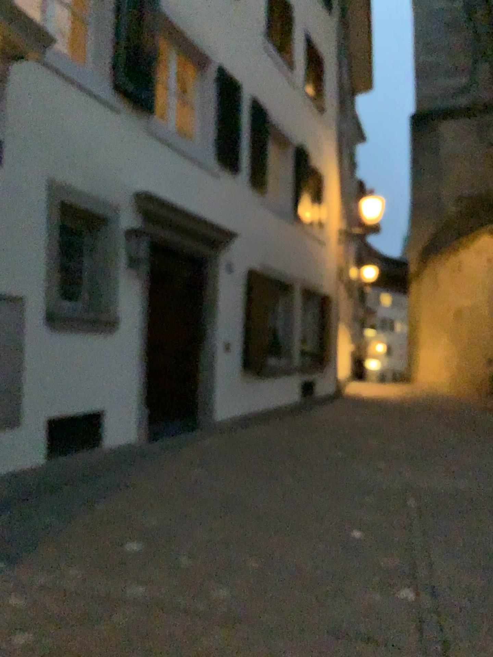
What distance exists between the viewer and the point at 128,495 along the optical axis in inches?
177

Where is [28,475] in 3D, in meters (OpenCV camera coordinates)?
(-1.76, 1.24, 4.53)

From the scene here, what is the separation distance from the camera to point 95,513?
405 centimetres

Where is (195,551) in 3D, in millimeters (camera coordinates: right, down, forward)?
(-312, 1429, 3471)

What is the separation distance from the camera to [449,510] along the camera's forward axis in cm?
451

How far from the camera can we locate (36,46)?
310 cm

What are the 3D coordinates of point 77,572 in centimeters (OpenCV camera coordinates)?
(-94, 140, 312)

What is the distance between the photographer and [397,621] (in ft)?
9.08

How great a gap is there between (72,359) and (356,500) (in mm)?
2753

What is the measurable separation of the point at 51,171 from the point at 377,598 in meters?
3.94

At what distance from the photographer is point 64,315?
4.87 meters

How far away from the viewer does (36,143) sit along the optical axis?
4500mm

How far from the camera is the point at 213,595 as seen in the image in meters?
2.93

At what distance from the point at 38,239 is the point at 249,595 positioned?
10.3ft

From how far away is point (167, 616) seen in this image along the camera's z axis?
2.70m
